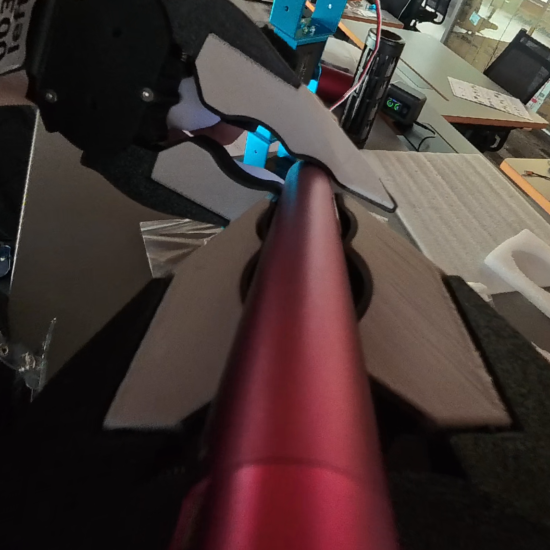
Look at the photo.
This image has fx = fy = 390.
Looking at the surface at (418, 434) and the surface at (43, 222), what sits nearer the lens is the surface at (418, 434).
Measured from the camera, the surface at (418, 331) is 8 cm away.
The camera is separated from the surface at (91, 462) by 6 cm.
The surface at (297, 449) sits 5 cm from the camera.
